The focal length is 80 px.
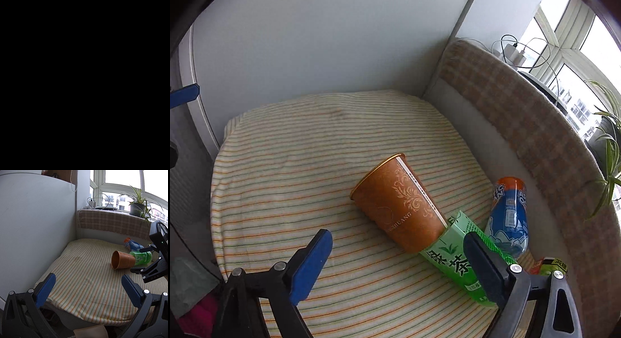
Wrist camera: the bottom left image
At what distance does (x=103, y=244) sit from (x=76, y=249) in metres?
0.178

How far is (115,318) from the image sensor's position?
0.470 feet

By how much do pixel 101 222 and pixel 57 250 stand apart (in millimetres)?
336

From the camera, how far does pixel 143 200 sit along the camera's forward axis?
1.281 ft

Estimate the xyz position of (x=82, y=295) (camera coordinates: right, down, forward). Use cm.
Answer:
(-0.4, 12.1, 21.0)

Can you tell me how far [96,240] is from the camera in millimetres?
520

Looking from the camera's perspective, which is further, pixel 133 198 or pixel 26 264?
pixel 133 198

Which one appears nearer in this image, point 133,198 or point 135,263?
point 135,263

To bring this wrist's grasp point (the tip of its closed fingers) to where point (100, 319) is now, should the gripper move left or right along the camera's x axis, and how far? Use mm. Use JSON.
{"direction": "right", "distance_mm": 33}

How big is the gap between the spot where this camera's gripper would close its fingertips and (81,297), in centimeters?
12.0

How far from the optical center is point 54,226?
14.47 inches

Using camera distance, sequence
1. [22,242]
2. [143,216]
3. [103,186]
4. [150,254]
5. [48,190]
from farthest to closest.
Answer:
[103,186]
[143,216]
[150,254]
[48,190]
[22,242]

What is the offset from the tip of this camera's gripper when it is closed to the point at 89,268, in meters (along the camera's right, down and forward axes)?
(0.014, 0.026, 0.175)

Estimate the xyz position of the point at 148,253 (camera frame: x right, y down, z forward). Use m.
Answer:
(0.301, -0.003, 0.282)

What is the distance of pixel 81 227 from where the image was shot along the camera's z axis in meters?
0.568

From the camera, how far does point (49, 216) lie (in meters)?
0.314

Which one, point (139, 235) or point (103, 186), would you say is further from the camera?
point (103, 186)

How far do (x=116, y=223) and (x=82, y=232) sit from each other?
263 millimetres

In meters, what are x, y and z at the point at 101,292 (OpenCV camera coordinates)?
(0.051, 0.117, 0.216)

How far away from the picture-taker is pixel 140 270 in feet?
0.600

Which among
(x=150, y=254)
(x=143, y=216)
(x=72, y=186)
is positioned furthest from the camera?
(x=72, y=186)

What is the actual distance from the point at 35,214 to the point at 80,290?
1.026 ft

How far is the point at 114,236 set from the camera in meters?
0.520

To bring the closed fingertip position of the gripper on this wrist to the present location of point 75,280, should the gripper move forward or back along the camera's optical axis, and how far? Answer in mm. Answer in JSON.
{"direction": "forward", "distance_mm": 126}

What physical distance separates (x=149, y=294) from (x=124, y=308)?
0.167 meters

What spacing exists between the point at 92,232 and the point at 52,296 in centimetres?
48.5

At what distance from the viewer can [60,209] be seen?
0.368 metres
